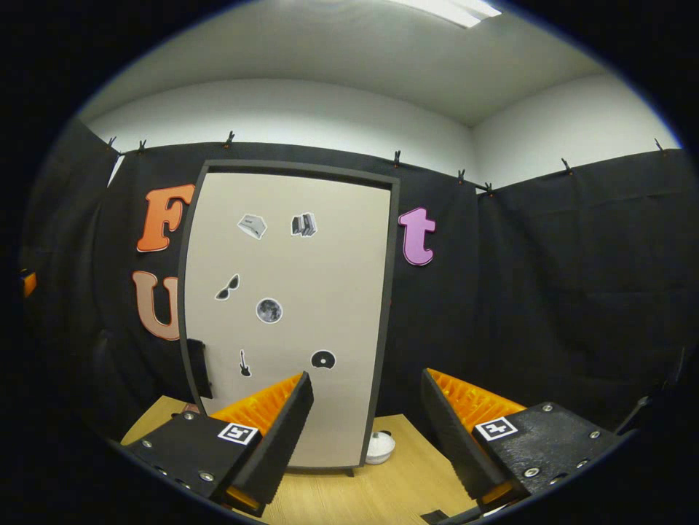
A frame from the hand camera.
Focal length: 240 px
[request] Looking at this photo, what's the depth of the spot at pixel (170, 265)?
[reply] That's 28.2 inches.
[request] Looking at this photo, what's the depth of the spot at pixel (448, 284)?
[reply] That's 41.3 inches.
[request] Looking at this photo, what's the depth of the spot at pixel (536, 327)?
[reply] That's 26.8 inches.
[request] Looking at this photo, what's the depth of the spot at pixel (502, 265)?
[reply] That's 37.3 inches.
[request] Looking at this photo, what's the depth of the spot at pixel (424, 203)?
[reply] That's 41.1 inches.
[request] Looking at this photo, what's the depth of the spot at pixel (449, 382)?
[reply] That's 4.3 inches.
[request] Please report the distance between the lens and the spot at pixel (501, 348).
[reply] It's roughly 32.7 inches from the lens.
